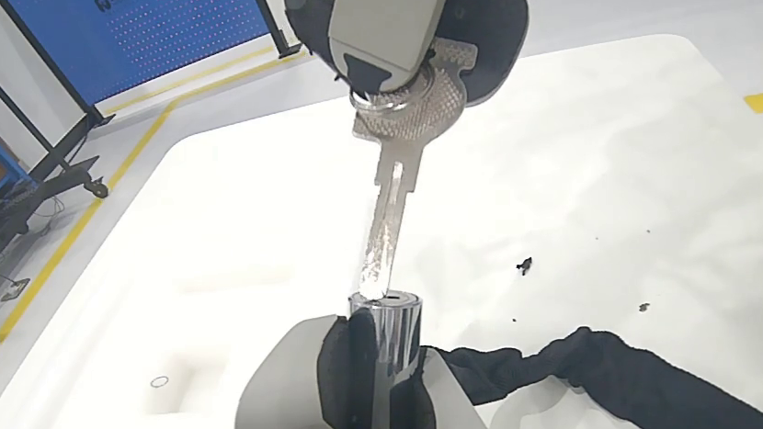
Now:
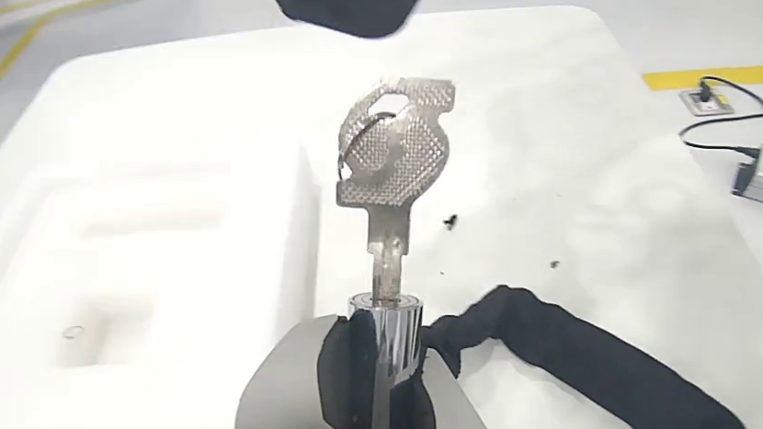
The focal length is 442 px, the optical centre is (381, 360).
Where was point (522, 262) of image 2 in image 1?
[607, 305]
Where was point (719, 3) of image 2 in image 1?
out of view
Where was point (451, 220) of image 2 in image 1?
[525, 263]
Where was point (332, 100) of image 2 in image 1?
hidden
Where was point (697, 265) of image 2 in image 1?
out of view
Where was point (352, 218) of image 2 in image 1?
[424, 266]
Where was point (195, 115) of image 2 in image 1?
[284, 179]
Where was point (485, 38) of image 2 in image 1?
[565, 78]
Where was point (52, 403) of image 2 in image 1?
out of view
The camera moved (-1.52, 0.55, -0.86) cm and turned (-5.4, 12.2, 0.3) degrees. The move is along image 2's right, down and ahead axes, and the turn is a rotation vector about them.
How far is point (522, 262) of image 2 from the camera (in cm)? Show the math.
In image 1: (607, 305)
Lens distortion: small
With the camera's turn undone = (607, 305) rotated by (5.4, -12.2, -0.3) degrees = (501, 267)
Parallax in x = 501 − 522 = -21 px
Pixels from centre = 501 − 381 = 120 px
Depth = (focal length × move right − pixels from centre × move ahead) ÷ parallax = (442 × (-1.52) − 120 × (-0.86)) ÷ (-21) = (-671.84 − (-103.2)) ÷ (-21) = -568.64 ÷ (-21) = 27.1 cm
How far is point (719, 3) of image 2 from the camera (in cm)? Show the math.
In image 1: out of view, so can't triangulate
Estimated depth ≈ 155.0 cm
